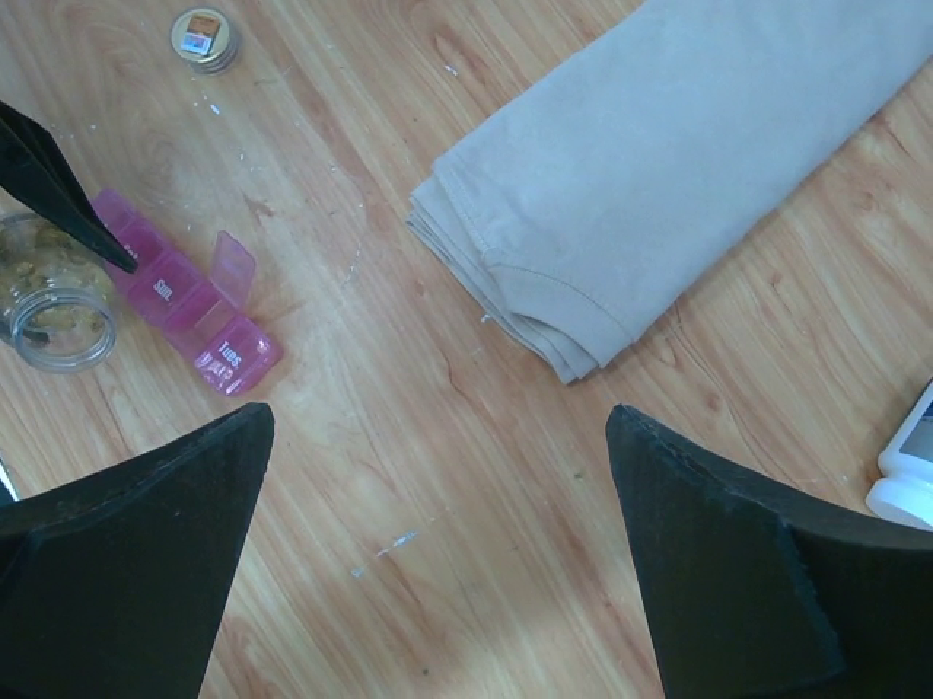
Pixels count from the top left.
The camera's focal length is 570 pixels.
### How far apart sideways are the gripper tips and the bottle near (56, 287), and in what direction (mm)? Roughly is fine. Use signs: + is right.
-168

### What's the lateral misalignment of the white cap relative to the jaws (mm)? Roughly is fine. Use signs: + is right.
229

